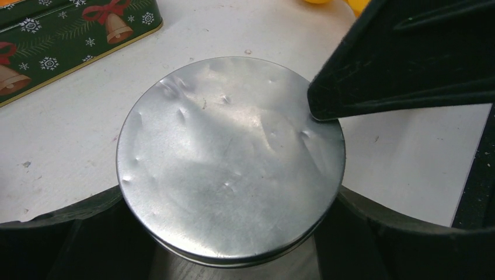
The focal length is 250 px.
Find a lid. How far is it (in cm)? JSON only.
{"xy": [230, 157], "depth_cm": 8.6}
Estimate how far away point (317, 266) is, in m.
0.129
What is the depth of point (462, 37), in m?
0.062
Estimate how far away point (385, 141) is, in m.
0.165
